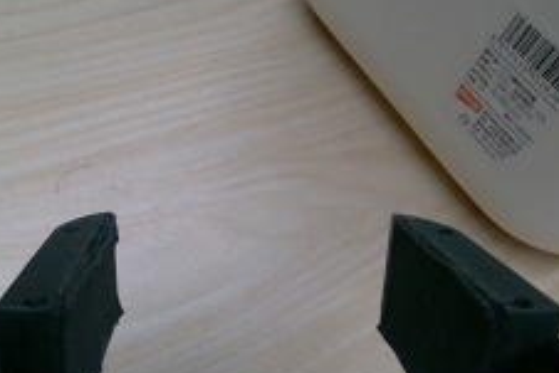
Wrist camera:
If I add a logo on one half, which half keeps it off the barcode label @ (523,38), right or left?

left

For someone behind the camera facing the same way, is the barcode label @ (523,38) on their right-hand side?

yes

